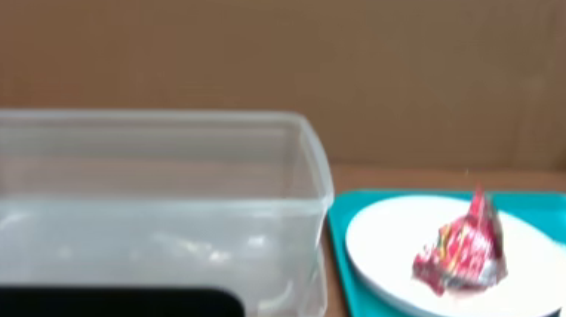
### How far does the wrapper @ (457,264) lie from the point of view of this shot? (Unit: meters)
0.361m

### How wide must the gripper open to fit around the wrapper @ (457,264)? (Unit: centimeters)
6.0cm

